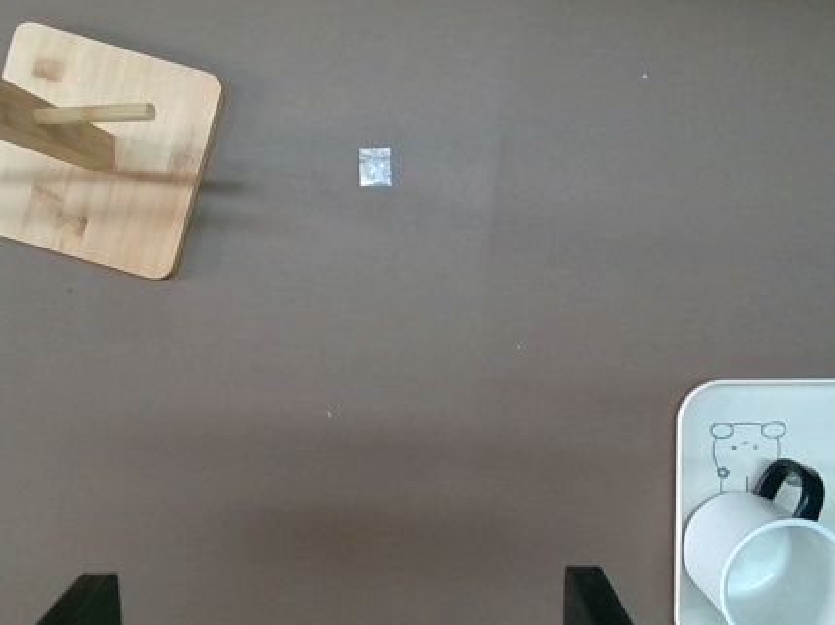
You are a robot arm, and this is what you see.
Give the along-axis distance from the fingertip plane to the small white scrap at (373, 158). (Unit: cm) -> Roughly 42.1 cm.
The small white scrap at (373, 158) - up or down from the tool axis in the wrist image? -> Up.
